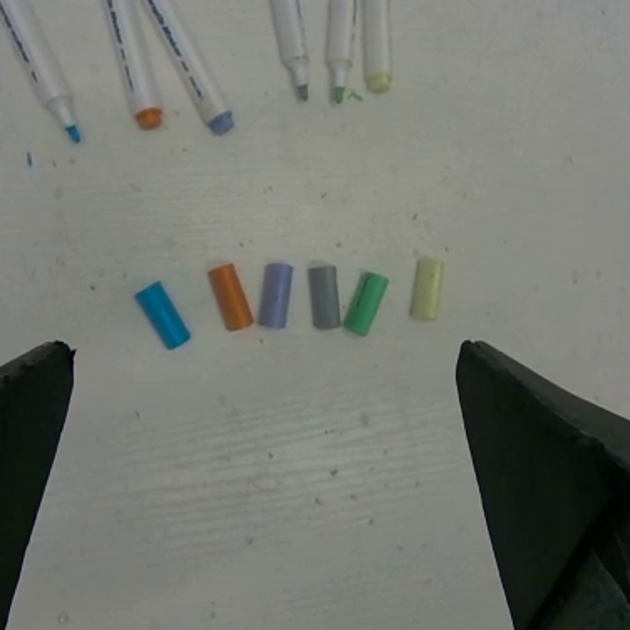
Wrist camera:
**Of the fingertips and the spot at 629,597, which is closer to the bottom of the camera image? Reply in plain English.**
The spot at 629,597 is closer to the bottom edge than the fingertips.

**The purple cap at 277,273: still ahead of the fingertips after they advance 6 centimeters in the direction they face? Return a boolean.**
true

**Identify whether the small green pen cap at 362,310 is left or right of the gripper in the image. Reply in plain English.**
Pretty sure it's right.

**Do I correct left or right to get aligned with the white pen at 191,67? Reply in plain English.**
Left, I think.

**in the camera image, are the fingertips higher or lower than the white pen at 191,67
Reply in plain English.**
In the camera image, the fingertips appear lower than the white pen at 191,67.

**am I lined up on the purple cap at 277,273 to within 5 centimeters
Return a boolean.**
false

